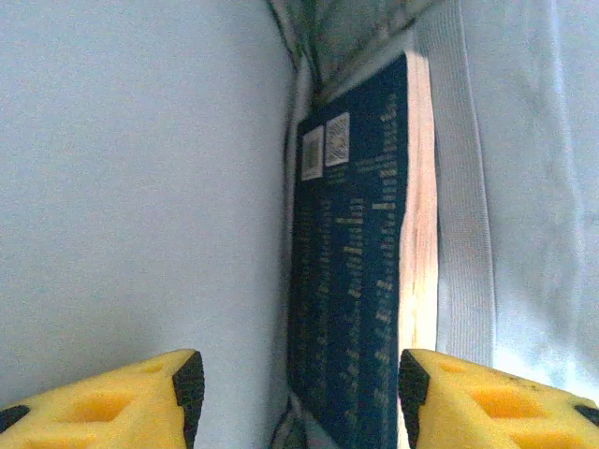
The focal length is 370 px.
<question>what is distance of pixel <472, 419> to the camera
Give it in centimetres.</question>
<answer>about 5.9 cm</answer>
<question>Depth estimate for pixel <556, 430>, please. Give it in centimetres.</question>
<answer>about 5.7 cm</answer>
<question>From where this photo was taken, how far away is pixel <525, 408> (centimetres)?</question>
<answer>about 6.6 cm</answer>
